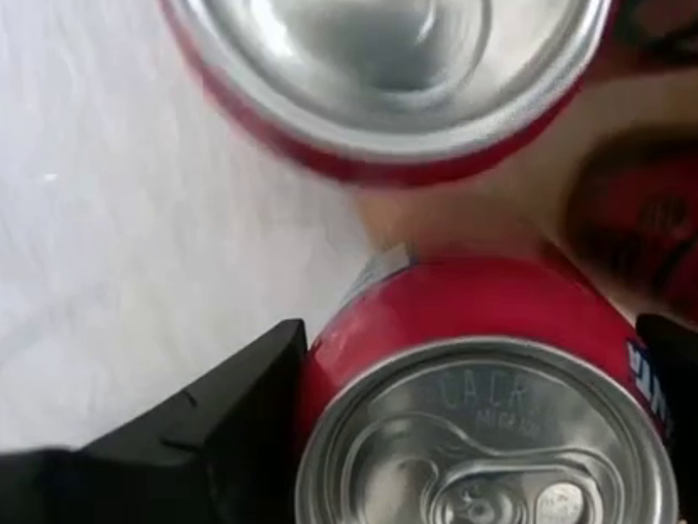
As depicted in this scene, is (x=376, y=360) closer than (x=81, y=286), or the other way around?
(x=376, y=360)

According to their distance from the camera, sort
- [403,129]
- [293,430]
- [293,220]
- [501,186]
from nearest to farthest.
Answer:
1. [403,129]
2. [293,430]
3. [501,186]
4. [293,220]

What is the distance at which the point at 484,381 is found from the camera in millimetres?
74

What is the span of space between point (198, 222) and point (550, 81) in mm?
195

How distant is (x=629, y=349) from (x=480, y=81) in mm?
46

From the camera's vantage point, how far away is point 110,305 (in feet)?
0.805

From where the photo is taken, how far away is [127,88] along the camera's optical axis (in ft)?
0.725

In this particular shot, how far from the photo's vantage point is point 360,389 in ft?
0.247

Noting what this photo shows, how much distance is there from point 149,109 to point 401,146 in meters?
0.187

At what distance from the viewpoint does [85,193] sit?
0.763ft

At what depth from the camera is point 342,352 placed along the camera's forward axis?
83 millimetres

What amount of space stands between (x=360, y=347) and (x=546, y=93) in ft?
0.140

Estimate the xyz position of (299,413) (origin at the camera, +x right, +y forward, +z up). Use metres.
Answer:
(-0.007, 0.084, -0.023)

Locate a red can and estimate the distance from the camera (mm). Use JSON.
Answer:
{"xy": [482, 440], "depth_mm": 75}

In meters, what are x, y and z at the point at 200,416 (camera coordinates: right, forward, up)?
(-0.018, 0.069, -0.019)

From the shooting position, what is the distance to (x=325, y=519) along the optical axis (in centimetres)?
7.8

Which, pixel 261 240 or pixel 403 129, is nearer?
pixel 403 129

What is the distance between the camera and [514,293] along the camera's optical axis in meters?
0.081
